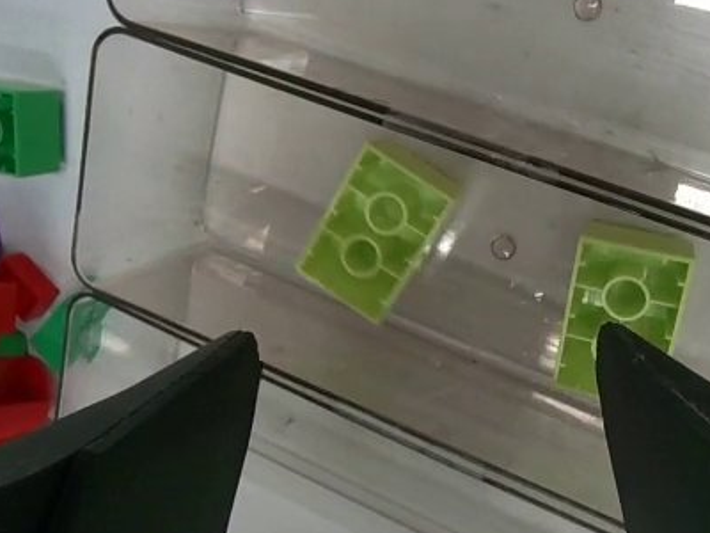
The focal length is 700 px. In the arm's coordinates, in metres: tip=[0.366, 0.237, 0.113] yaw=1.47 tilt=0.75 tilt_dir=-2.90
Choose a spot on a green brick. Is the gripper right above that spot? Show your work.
Green brick: at (7, 121)
Where the gripper would land: (515, 264)
Offset right in the picture ~ -0.185 m
Offset up in the picture ~ 0.049 m
Picture right, in the arm's axes = (cos(yaw), sin(yaw)) = (cos(1.47), sin(1.47)) = (0.101, 0.995)
Picture up, in the arm's axes = (-sin(yaw), cos(yaw)) = (-0.995, 0.101)
Move = offset right * picture right + offset up * picture up = -0.185 * (0.101, 0.995) + 0.049 * (-0.995, 0.101) = (-0.067, -0.179) m
New position = tip + move = (0.366, 0.237) + (-0.067, -0.179) = (0.299, 0.058) m
Length of the move = sqrt((-0.067)**2 + (-0.179)**2) = 0.191 m
Lined up (within 0.02 m)? 0.191 >= 0.02, so no
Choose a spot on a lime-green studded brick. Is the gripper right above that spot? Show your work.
Lime-green studded brick: at (382, 224)
Where the gripper would land: (515, 264)
Offset right in the picture ~ -0.035 m
Offset up in the picture ~ 0.016 m
Picture right, in the arm's axes = (cos(yaw), sin(yaw)) = (cos(1.47), sin(1.47)) = (0.101, 0.995)
Picture up, in the arm's axes = (-sin(yaw), cos(yaw)) = (-0.995, 0.101)
Move = offset right * picture right + offset up * picture up = -0.035 * (0.101, 0.995) + 0.016 * (-0.995, 0.101) = (-0.019, -0.033) m
New position = tip + move = (0.366, 0.237) + (-0.019, -0.033) = (0.347, 0.204) m
Length of the move = sqrt((-0.019)**2 + (-0.033)**2) = 0.038 m
Lined up (within 0.02 m)? 0.038 >= 0.02, so no
